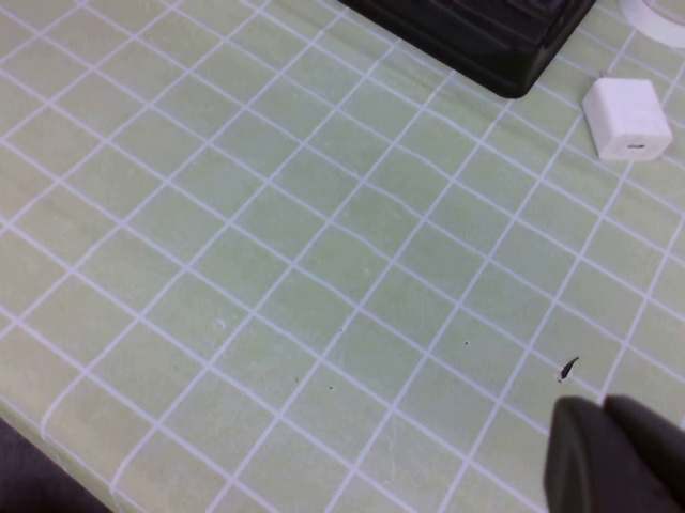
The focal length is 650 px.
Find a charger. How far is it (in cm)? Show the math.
Position in the image: (626, 120)
Endpoints: (613, 78), (640, 159)
Apparent span = sqrt((640 - 613)^2 + (159 - 78)^2) = 85 px
Physical span ≈ 6.4 cm
Depth = focal length * physical span / apparent span = 650 * 6.4 / 85 = 48.9 cm
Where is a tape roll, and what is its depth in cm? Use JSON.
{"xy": [653, 24], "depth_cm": 55.8}
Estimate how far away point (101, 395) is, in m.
0.351
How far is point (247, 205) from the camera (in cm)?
42.0
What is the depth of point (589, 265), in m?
0.438
